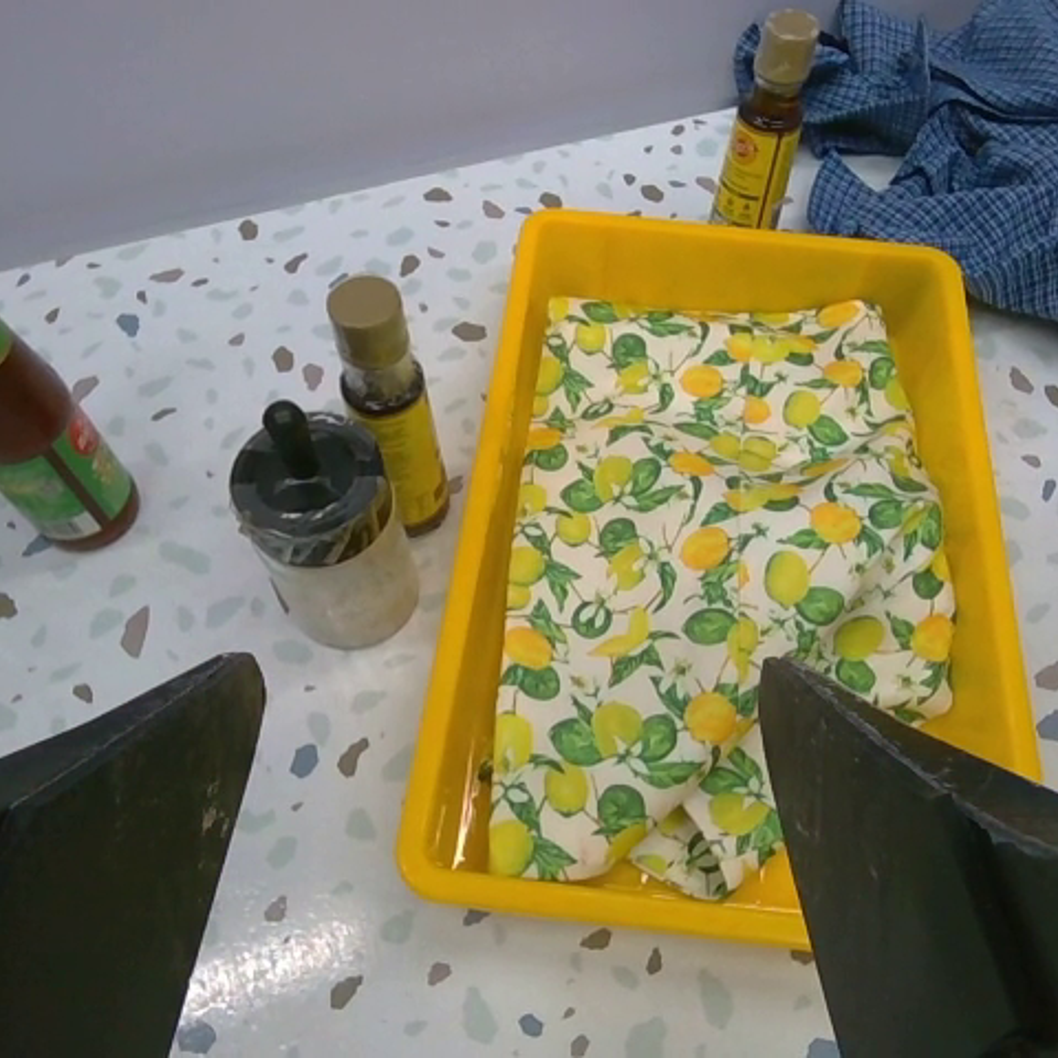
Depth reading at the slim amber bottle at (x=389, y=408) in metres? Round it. 0.37 m
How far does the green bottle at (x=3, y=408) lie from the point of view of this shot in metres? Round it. 0.36 m
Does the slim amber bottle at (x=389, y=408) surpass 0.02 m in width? yes
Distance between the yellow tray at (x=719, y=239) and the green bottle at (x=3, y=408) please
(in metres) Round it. 0.37 m
